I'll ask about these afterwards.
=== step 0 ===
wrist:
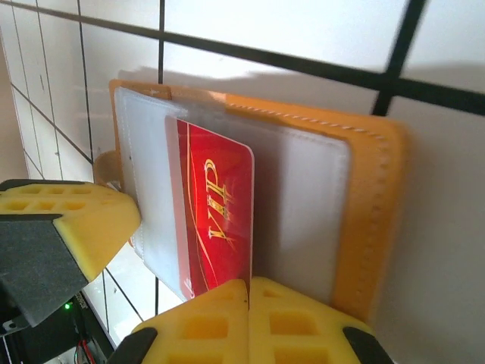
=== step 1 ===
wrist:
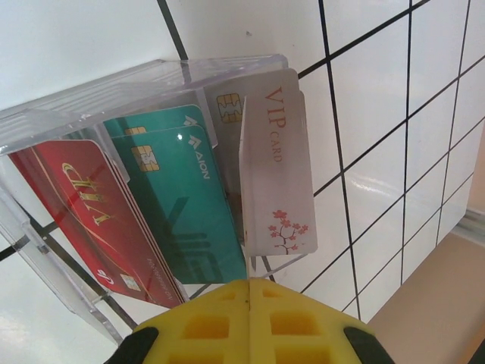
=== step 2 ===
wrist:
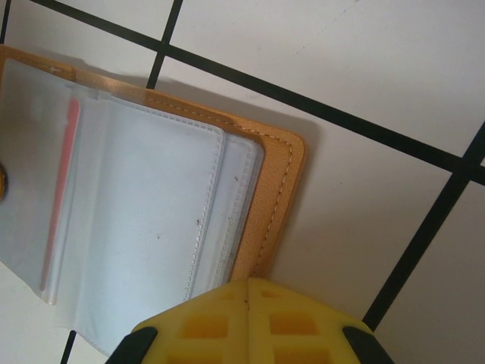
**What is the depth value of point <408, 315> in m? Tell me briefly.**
The scene depth at point <408, 315> is 0.08 metres.

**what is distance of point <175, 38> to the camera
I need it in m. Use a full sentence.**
Seen from the camera, point <175, 38> lies at a depth of 0.10 metres.

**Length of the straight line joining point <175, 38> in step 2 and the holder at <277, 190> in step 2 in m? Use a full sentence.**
The real-world distance between point <175, 38> in step 2 and the holder at <277, 190> in step 2 is approximately 0.06 metres.

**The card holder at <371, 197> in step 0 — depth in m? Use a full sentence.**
The camera is separated from the card holder at <371, 197> in step 0 by 0.07 metres.

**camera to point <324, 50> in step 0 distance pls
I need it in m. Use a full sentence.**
The picture puts point <324, 50> in step 0 at a depth of 0.08 metres.

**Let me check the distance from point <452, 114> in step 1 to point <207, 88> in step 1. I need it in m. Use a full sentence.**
As the crow flies, point <452, 114> in step 1 to point <207, 88> in step 1 is 0.36 metres.

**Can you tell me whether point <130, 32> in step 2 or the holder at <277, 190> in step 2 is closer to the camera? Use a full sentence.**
Depth-wise, of point <130, 32> in step 2 and the holder at <277, 190> in step 2, the nearer is the holder at <277, 190> in step 2.

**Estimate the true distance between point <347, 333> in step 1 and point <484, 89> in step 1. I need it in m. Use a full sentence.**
The Euclidean distance from point <347, 333> in step 1 to point <484, 89> in step 1 measures 0.46 metres.

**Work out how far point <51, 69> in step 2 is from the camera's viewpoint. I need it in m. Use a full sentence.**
The camera sees point <51, 69> in step 2 at a depth of 0.13 metres.

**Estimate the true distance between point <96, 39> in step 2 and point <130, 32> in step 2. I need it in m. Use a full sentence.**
Measured in 3D, the distance from point <96, 39> in step 2 to point <130, 32> in step 2 is 0.02 metres.

